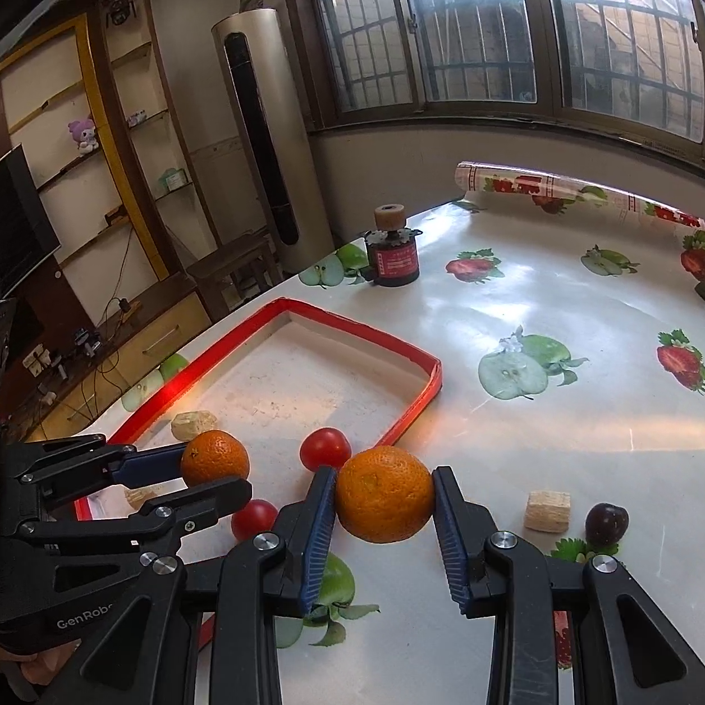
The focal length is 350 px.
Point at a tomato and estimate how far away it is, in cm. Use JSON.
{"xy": [327, 447], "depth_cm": 21.9}
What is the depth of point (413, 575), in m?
0.180
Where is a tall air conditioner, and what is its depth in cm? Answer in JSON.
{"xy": [268, 153], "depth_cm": 144.3}
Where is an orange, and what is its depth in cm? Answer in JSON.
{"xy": [383, 487], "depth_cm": 10.5}
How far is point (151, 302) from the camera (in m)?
1.539
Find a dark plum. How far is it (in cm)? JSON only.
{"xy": [608, 520], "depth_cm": 15.6}
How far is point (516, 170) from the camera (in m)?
0.419
